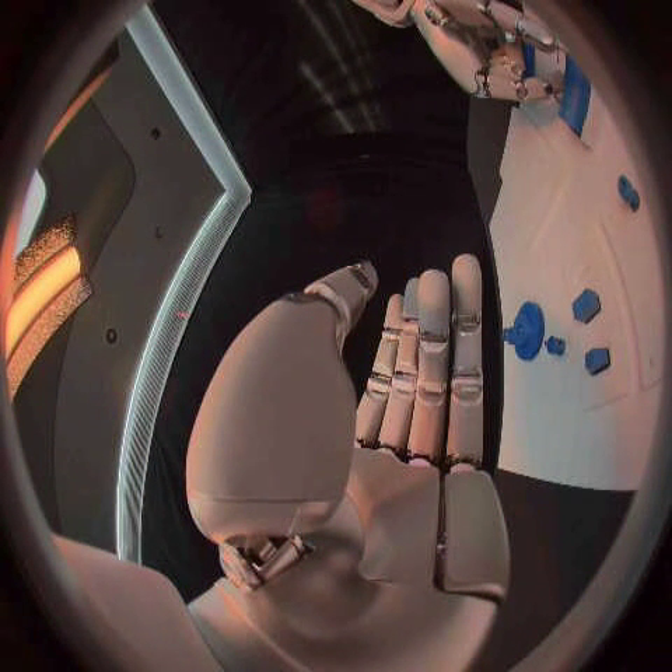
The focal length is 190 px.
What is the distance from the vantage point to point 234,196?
1.328m

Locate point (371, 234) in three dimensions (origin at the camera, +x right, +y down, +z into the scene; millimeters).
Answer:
(159, -385, 837)

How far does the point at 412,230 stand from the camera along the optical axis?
0.767 meters

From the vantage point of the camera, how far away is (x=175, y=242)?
102.2 cm

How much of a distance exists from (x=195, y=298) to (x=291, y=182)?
3.315 feet

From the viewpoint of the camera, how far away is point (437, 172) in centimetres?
81.1

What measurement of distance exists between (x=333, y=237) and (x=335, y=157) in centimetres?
60.9

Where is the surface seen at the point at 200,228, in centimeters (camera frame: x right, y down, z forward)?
(-106.7, -67.0, 115.7)

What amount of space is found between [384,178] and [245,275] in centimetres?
94.5

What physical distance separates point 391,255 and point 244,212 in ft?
4.310

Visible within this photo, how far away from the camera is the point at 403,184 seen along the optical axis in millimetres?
866

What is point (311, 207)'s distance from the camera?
3.446ft

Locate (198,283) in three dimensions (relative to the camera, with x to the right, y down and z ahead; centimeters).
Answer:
(-104.9, -31.7, 117.4)

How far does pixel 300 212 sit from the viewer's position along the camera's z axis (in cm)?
107.3

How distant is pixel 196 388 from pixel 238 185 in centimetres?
138.6

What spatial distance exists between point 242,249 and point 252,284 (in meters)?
0.333

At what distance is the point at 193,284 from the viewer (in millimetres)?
1152

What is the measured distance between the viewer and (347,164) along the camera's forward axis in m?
1.074
